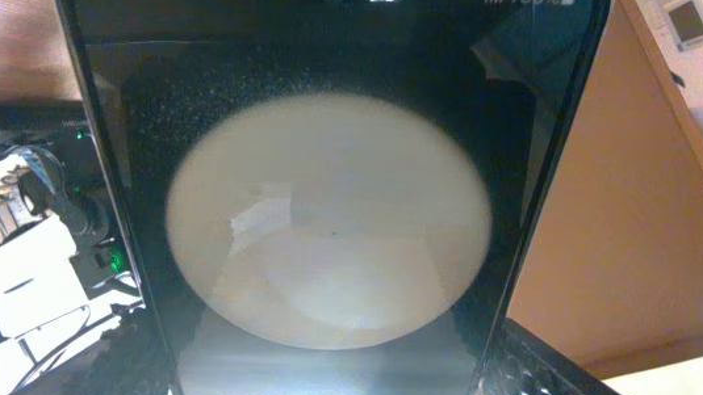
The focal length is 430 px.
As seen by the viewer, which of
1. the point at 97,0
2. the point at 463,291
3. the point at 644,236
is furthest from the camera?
the point at 644,236

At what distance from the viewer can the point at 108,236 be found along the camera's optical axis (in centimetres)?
46.3

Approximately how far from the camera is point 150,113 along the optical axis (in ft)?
0.204

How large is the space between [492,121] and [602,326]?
96.1 cm

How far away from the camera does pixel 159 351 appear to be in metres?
0.092

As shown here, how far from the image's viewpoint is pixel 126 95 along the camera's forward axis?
6.1cm

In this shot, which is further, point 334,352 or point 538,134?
point 334,352

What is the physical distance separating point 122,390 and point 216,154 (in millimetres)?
50

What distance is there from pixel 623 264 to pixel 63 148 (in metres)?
0.946

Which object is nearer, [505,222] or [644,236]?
[505,222]

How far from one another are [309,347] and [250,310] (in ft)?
0.048

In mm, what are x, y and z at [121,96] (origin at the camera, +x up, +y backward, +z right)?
(15, -61, -34)

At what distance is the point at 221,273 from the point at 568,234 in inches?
35.48

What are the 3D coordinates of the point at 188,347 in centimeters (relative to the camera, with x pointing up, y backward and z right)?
(-3.1, -8.7, -3.4)

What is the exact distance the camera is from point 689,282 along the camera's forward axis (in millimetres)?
813

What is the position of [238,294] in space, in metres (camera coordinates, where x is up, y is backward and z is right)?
(-0.018, -0.078, -0.021)

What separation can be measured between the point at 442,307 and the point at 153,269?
54mm

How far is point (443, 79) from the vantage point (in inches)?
2.37

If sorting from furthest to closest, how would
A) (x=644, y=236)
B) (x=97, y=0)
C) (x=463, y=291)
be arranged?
(x=644, y=236) > (x=463, y=291) > (x=97, y=0)

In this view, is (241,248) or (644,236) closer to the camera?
(241,248)

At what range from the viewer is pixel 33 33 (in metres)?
0.328

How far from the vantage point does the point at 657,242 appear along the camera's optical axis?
32.21 inches

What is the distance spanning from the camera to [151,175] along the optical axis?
0.219 feet
